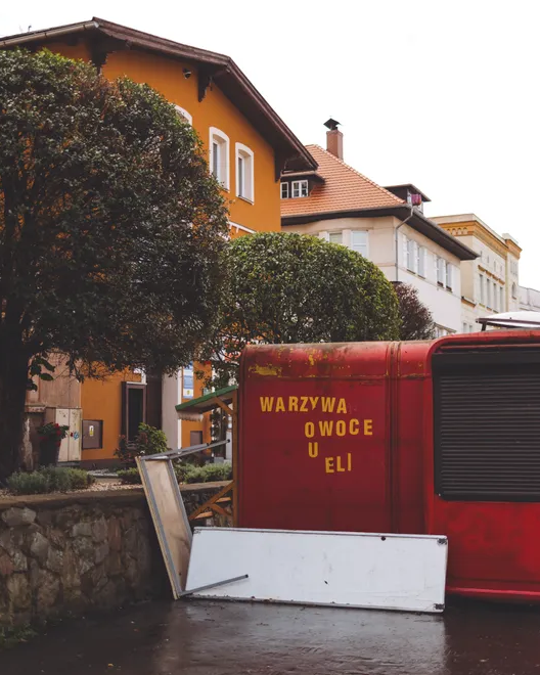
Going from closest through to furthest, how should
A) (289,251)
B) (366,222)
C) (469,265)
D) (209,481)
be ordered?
(209,481)
(289,251)
(366,222)
(469,265)

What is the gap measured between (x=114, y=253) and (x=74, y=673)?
180 inches

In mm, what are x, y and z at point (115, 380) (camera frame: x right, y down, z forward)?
(-3652, 1024, 24689)

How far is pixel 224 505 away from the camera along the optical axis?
1240 cm

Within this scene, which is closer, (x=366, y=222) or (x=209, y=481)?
(x=209, y=481)

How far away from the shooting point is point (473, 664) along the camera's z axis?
7.37 m

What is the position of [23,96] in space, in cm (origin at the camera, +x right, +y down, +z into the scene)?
(-250, -244, 1058)

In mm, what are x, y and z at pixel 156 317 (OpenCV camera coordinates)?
(-1187, -210, 10985)

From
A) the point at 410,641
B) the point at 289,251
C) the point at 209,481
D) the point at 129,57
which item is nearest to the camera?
the point at 410,641

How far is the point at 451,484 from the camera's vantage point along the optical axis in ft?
31.8

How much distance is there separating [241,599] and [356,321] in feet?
35.0

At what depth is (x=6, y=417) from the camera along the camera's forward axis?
36.5ft

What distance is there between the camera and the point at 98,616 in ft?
30.2

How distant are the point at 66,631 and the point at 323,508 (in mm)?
3261

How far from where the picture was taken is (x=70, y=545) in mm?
9082

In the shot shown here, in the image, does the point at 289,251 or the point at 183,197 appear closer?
the point at 183,197

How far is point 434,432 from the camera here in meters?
9.78

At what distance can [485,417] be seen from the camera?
9638 mm

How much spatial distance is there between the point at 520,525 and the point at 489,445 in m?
0.77

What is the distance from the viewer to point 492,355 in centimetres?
957

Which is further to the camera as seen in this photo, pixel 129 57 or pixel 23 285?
pixel 129 57

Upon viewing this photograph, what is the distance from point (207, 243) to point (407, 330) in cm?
2670

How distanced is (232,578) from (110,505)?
4.54ft
